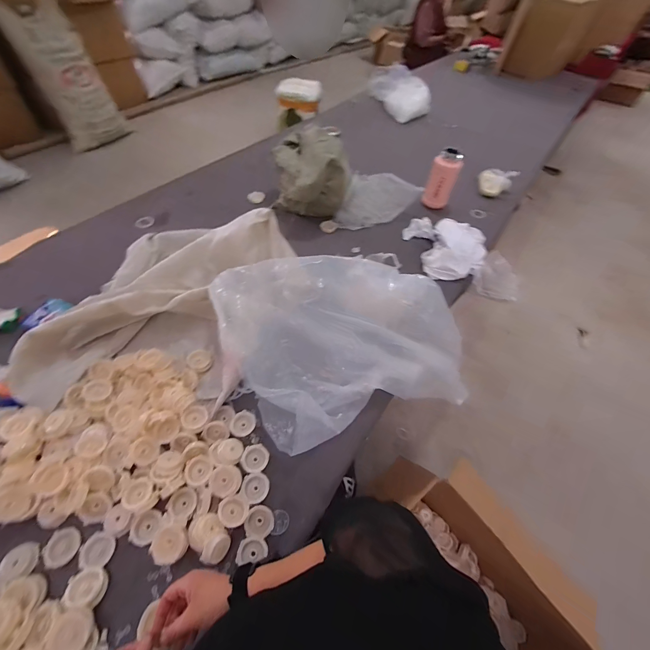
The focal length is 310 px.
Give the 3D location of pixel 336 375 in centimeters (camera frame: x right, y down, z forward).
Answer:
(2.8, 12.6, 76.3)

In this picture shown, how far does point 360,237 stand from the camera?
1183mm

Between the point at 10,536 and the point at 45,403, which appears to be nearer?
the point at 10,536

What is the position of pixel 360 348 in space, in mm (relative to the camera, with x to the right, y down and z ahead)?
(93, 61, 804)

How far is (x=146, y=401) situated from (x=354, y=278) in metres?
0.59

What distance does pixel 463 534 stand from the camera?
3.606 feet

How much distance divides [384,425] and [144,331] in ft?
3.78

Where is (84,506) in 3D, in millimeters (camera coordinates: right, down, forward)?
(-456, 345, 583)

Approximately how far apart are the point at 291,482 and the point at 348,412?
19.6 centimetres

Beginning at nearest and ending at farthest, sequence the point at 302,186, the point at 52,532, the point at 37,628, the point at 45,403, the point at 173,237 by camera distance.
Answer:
1. the point at 37,628
2. the point at 52,532
3. the point at 45,403
4. the point at 173,237
5. the point at 302,186

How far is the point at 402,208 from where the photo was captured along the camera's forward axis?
121.4 cm

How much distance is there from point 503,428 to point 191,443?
1.92 m

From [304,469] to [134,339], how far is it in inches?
22.65

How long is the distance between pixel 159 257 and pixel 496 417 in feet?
6.77

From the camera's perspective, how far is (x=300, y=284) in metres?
0.82

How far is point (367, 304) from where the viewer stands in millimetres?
826

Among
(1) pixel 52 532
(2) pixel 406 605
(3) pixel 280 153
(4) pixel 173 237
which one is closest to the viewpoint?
(2) pixel 406 605

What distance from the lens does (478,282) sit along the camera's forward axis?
2.10 metres

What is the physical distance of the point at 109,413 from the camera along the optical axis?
0.68 meters

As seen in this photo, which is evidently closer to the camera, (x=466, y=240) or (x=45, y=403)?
(x=45, y=403)

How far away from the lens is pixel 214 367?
2.585 feet

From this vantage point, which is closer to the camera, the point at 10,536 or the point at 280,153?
the point at 10,536

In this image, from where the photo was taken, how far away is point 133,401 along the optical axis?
2.293 feet
